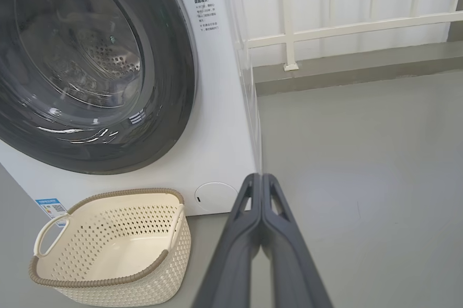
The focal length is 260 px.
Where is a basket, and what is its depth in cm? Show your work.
Location: (114, 260)
Endpoints: (110, 192), (110, 306)
Size in the image = 306 - 192 = 114 px
True size ≈ 23.4 cm
Distance = focal length * true size / size in the image = 260 * 23.4 / 114 = 53.4 cm
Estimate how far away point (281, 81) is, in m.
1.099
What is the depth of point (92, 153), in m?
0.485
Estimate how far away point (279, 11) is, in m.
1.052
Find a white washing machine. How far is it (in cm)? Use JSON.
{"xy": [83, 54], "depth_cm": 44.8}
